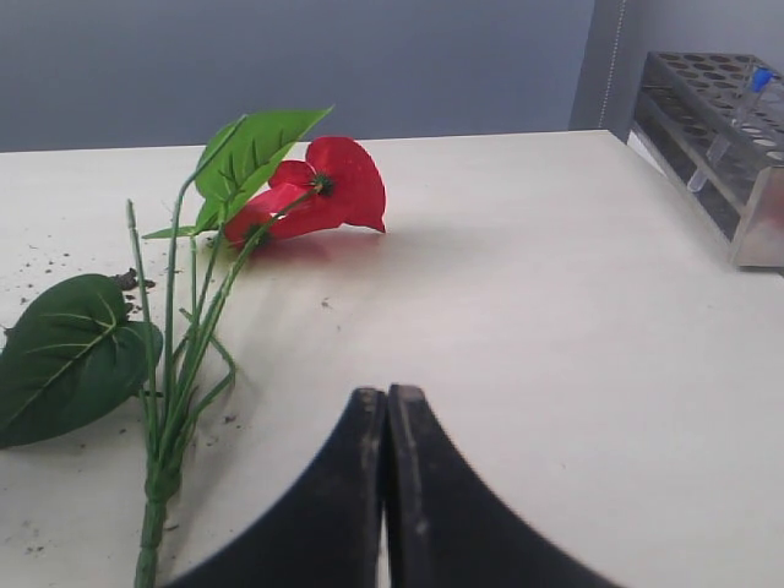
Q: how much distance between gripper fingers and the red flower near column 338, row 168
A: Roughly 37.1 cm.
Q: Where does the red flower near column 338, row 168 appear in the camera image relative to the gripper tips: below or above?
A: Above.
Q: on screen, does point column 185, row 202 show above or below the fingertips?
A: Above.
